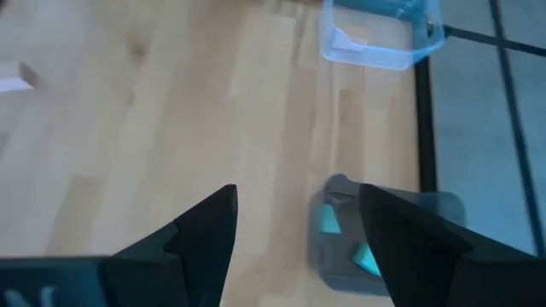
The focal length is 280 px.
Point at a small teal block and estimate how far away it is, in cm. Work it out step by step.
Pixel: (330, 227)
Edges: (329, 204), (331, 233)
Size in the image = √((331 - 329)² + (233 - 204)²) = 29 px
Actual size ≈ 3.9 cm
Distance = focal length · actual size / size in the image = 280 · 3.9 / 29 = 37.7 cm
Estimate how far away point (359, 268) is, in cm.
40.2
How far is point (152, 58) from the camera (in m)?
0.451
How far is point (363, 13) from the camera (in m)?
0.547
